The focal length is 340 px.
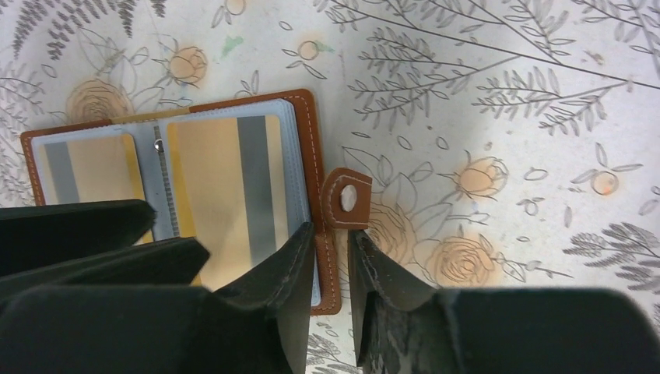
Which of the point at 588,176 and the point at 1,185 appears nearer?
the point at 588,176

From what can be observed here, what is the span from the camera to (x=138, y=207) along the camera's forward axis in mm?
140

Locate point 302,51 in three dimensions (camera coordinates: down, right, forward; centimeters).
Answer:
(-6.0, -1.3, 14.5)

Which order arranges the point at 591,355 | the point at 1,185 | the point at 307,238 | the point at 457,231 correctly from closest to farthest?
the point at 591,355 → the point at 307,238 → the point at 457,231 → the point at 1,185

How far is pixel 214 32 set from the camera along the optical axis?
0.493 feet

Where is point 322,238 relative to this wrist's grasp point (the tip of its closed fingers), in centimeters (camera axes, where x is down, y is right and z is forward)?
(0.4, -0.4, 0.4)

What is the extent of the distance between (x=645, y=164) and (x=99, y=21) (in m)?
0.24

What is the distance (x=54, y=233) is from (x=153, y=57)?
8.8cm

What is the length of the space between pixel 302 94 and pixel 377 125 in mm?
35

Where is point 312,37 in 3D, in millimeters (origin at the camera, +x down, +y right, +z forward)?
(-65, -9, 143)

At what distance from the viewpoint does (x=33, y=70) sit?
0.556 ft

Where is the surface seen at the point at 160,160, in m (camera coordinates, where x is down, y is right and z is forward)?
(-0.014, -0.080, 0.155)

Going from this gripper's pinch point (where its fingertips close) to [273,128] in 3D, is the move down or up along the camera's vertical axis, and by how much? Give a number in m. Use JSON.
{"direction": "up", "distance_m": 0.045}

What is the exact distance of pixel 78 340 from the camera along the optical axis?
30mm

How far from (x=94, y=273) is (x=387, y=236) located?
108 mm

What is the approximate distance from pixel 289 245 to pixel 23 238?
0.290ft

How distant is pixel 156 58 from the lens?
0.515 feet

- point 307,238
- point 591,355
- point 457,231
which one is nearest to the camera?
point 591,355

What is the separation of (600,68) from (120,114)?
0.691 ft

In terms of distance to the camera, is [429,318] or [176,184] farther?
[176,184]

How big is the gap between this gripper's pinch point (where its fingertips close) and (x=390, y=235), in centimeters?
2.7

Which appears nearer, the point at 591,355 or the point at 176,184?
the point at 591,355

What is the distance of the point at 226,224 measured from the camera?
6.06 inches

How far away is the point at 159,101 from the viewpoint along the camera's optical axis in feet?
0.53

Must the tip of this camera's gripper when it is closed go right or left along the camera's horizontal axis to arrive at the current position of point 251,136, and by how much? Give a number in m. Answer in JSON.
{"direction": "left", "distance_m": 0.034}

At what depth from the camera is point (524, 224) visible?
14.0 centimetres

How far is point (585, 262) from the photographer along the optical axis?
13.8cm
